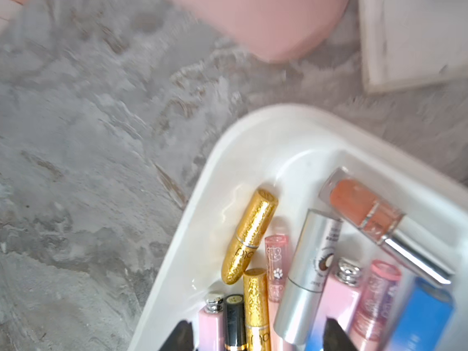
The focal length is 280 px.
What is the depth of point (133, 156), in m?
0.299
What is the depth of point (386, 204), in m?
0.156
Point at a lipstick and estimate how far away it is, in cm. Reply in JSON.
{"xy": [354, 200], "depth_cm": 16.3}
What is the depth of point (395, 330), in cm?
16.2
